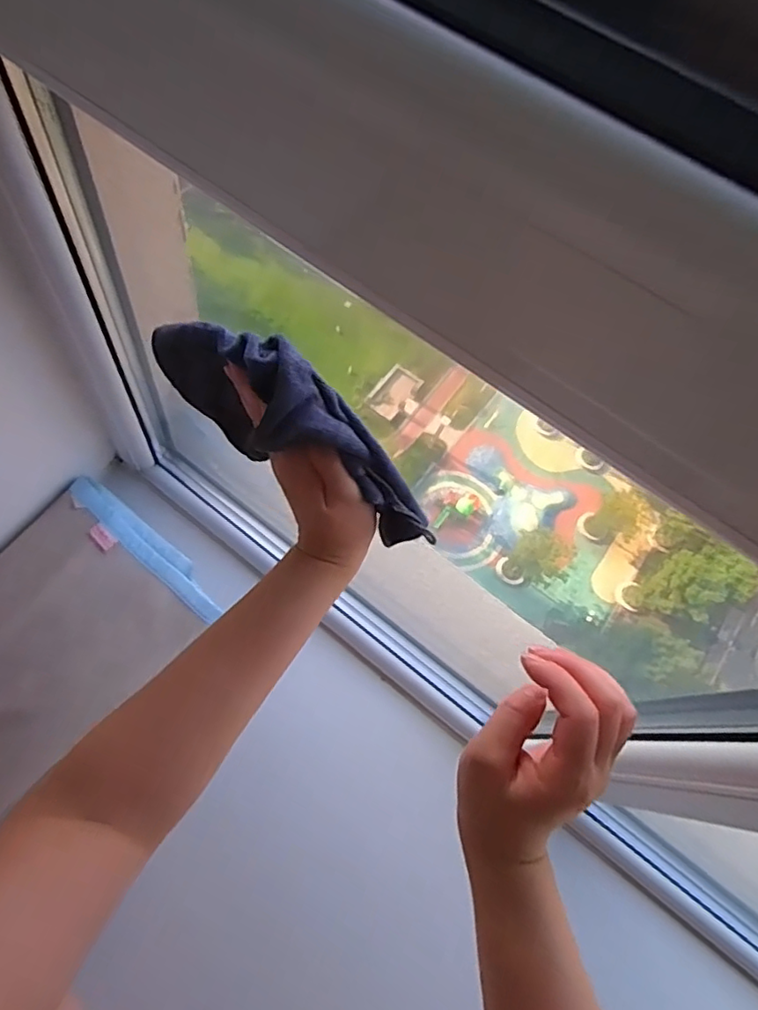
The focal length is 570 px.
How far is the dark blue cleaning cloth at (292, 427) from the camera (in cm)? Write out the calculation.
Endpoints: (196, 320), (429, 543)
Physical span ≈ 19.2 cm
Span in the image = √((429 − 196)² + (543 − 320)²) = 323 px
Depth = focal length × physical span / span in the image = 570 × 19.2 / 323 = 33.9 cm
